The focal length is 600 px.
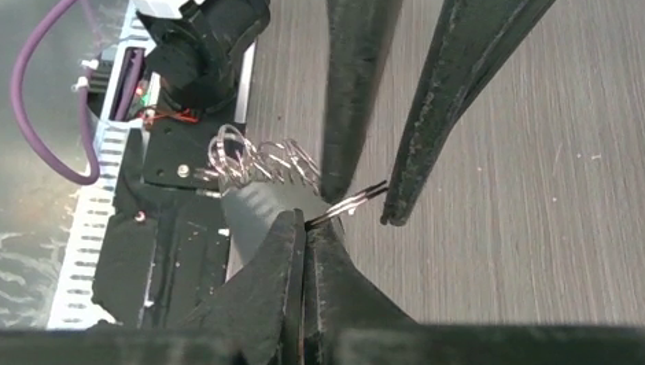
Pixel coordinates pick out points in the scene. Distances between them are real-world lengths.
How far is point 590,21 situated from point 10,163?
58.8 cm

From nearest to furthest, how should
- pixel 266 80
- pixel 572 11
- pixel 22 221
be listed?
1. pixel 22 221
2. pixel 266 80
3. pixel 572 11

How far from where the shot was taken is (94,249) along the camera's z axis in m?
0.47

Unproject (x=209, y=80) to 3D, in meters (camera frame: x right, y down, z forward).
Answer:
(-0.087, -0.079, 0.454)

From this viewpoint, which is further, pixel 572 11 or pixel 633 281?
pixel 572 11

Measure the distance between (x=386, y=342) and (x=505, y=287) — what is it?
50.1 centimetres

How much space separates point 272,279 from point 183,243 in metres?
0.40

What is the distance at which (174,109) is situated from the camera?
520mm

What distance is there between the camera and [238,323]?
0.08 metres

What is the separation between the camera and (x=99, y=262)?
0.47 meters

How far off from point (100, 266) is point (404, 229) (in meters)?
0.25

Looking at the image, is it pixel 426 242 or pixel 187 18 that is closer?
pixel 187 18

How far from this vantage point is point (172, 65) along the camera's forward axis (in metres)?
0.44

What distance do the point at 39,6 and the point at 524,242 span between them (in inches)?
19.72

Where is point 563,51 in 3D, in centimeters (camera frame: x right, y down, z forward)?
(24.9, -13.6, 61.0)

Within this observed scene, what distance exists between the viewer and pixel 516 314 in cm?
49.8

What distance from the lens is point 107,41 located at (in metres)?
0.55

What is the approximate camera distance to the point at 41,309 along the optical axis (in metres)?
0.45

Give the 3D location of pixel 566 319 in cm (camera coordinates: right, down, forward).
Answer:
(20.4, 11.4, 50.1)

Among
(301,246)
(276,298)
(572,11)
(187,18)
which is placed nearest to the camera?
(276,298)

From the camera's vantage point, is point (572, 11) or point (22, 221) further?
point (572, 11)

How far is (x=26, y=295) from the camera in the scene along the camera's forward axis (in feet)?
1.49

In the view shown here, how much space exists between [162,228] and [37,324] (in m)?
0.12
